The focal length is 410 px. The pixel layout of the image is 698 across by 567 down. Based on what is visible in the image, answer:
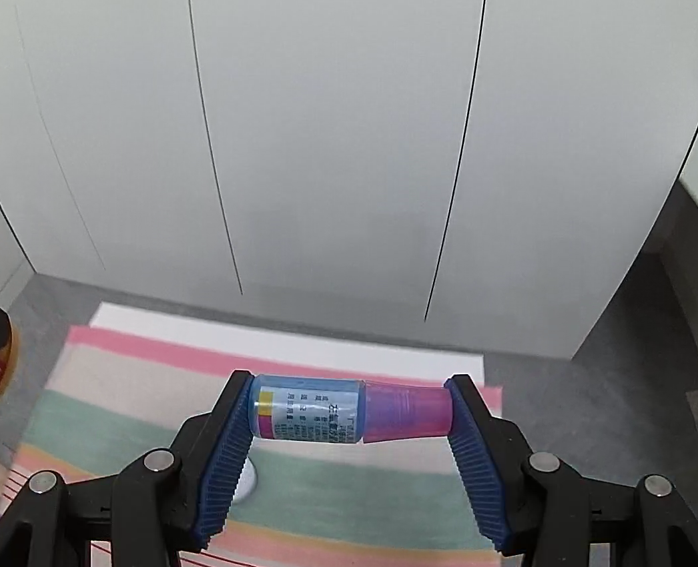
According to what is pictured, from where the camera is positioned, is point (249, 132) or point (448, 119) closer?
point (448, 119)

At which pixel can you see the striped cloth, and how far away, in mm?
[345,496], 373 mm

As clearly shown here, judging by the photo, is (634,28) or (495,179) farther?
(495,179)

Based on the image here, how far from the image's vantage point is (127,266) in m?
1.05

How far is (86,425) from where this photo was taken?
0.40m

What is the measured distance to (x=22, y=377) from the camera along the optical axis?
90.4 cm

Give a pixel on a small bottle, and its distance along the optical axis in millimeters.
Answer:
(349,409), 98 millimeters

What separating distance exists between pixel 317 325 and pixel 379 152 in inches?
20.85

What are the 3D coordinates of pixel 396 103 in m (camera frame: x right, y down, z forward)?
(0.077, -0.289, 0.614)

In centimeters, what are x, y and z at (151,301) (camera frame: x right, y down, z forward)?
(-58.7, 5.4, 112.4)

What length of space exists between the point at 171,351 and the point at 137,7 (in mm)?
586

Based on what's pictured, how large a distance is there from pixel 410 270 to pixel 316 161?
1.012ft

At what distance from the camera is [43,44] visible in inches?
22.69

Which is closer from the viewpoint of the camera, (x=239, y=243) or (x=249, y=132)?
(x=249, y=132)

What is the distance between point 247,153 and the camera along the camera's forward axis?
0.73m

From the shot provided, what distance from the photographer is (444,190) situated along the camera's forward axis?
0.72 metres

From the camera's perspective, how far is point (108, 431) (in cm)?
40.1

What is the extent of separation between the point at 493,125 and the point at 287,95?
1.131 ft

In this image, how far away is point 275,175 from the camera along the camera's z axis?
75.5 centimetres
